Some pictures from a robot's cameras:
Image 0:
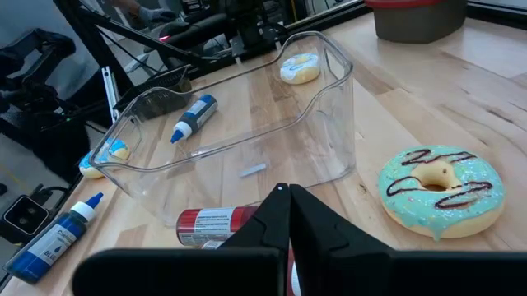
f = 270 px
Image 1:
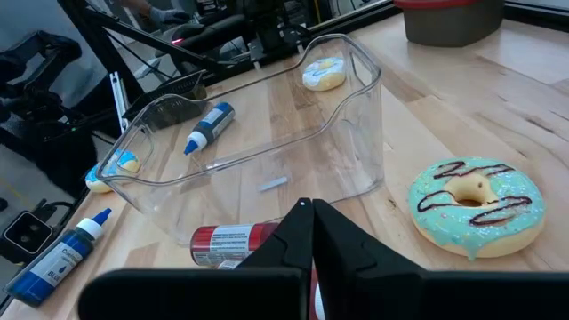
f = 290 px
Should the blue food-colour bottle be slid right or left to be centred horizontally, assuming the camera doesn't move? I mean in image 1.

Right

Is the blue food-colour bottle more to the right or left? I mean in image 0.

Left

